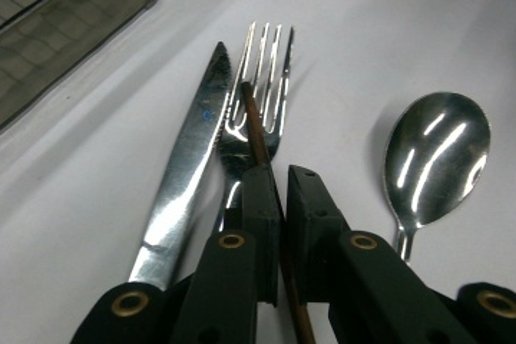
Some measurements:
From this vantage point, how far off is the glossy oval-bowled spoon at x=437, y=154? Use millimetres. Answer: I'd say 109 millimetres.
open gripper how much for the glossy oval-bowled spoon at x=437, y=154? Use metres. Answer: About 0.046 metres.
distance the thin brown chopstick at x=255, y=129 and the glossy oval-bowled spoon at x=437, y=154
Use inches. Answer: That's roughly 2.6 inches.
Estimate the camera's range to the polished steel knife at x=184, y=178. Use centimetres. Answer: The camera is 11.3 centimetres from the polished steel knife at x=184, y=178.
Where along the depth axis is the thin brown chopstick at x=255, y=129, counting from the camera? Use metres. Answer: 0.121 metres.
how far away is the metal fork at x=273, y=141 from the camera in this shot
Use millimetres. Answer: Roughly 123 millimetres from the viewpoint.
